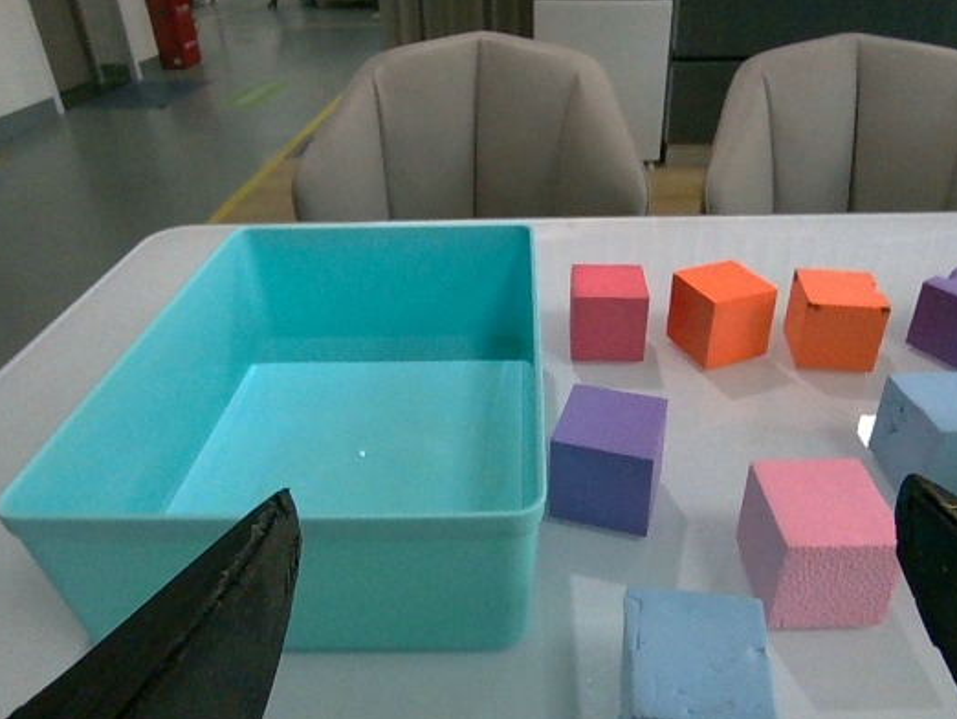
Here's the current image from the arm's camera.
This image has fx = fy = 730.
<question>If the camera had to dodge the blue block at (x=697, y=672), which way should it dodge, right or left?
1) right
2) left</question>
<answer>2) left</answer>
<question>After the wrist spins the camera 180 degrees about its viewing axis, where does the blue block at (x=697, y=672) appear, right or left?
1) left
2) right</question>
<answer>1) left</answer>
